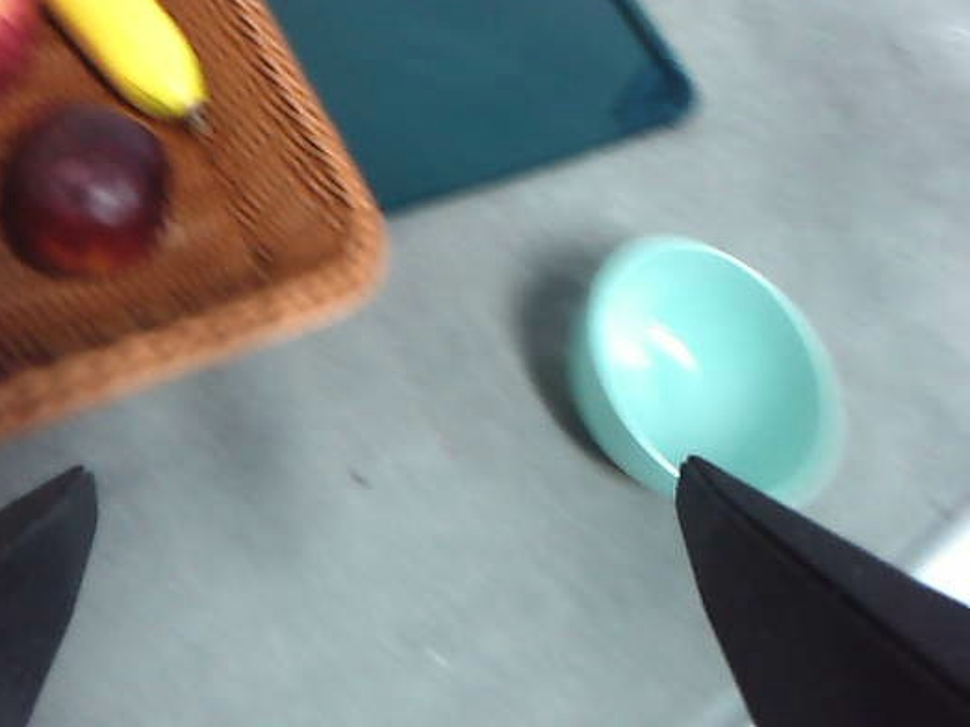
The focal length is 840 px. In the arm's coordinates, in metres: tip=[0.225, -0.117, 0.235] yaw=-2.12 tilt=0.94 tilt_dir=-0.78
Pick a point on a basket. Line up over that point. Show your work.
Basket: pixel (321, 217)
Going straight down, the gripper lands at: (220, 671)
Offset right in the image ≈ 0.018 m
Offset up in the image ≈ 0.160 m
Image right, in the arm's axes = (cos(yaw), sin(yaw)) = (cos(-2.12), sin(-2.12)) = (-0.522, -0.853)
Image up, in the arm's axes = (-sin(yaw), cos(yaw)) = (0.853, -0.522)
Move = offset right * image right + offset up * image up = 0.018 * (-0.522, -0.853) + 0.160 * (0.853, -0.522) = (0.127, -0.099) m
New position = tip + move = (0.225, -0.117) + (0.127, -0.099) = (0.352, -0.216) m
Length of the move = sqrt(0.127^2 + (-0.099)^2) = 0.161 m
Lined up before moving (within 0.02 m)? 0.161 >= 0.02, so no
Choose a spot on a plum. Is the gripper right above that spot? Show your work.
Plum: pixel (88, 186)
Going straight down, the gripper lands at: (220, 671)
Offset right in the image ≈ -0.068 m
Offset up in the image ≈ 0.141 m
Image right, in the arm's axes = (cos(yaw), sin(yaw)) = (cos(-2.12), sin(-2.12)) = (-0.522, -0.853)
Image up, in the arm's axes = (-sin(yaw), cos(yaw)) = (0.853, -0.522)
Move = offset right * image right + offset up * image up = -0.068 * (-0.522, -0.853) + 0.141 * (0.853, -0.522) = (0.156, -0.016) m
New position = tip + move = (0.225, -0.117) + (0.156, -0.016) = (0.381, -0.133) m
Length of the move = sqrt(0.156^2 + (-0.016)^2) = 0.157 m
Lined up (within 0.02 m)? 0.157 >= 0.02, so no
